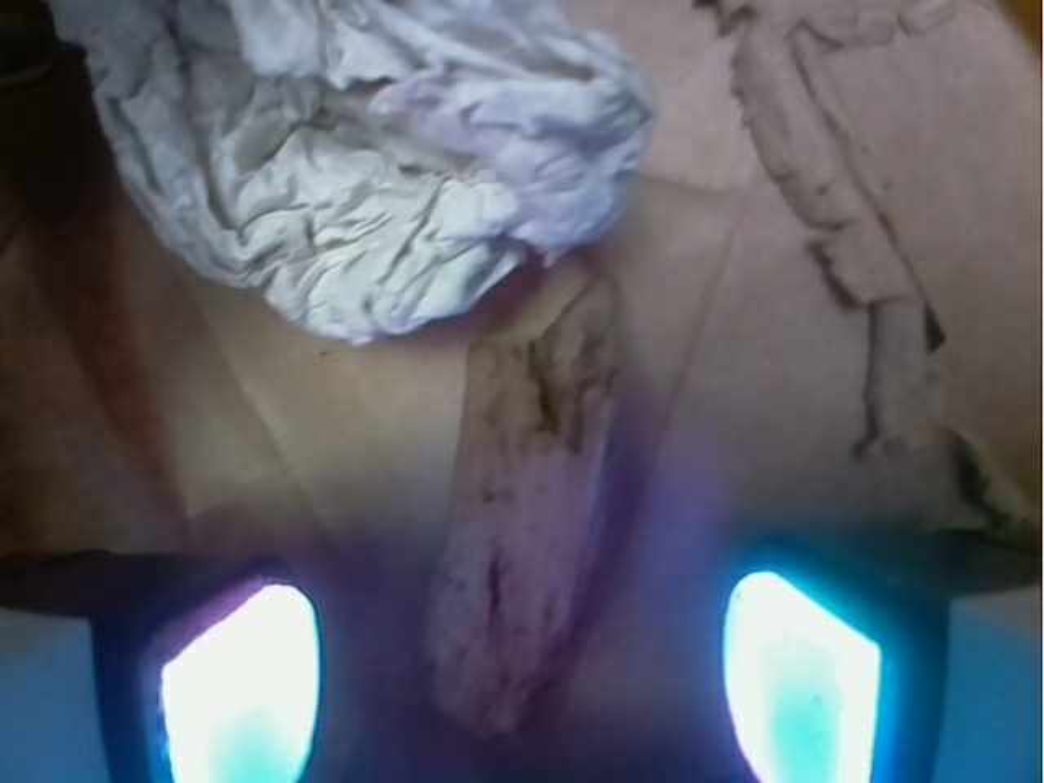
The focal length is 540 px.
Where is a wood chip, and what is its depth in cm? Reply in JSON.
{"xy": [532, 508], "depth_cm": 7.0}
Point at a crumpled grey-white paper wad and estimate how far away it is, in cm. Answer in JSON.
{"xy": [358, 147], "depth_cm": 5.6}
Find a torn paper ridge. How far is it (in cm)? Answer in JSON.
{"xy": [881, 328], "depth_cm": 6.9}
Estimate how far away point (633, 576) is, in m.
0.083
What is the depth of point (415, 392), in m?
0.083
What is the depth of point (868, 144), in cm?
6.6
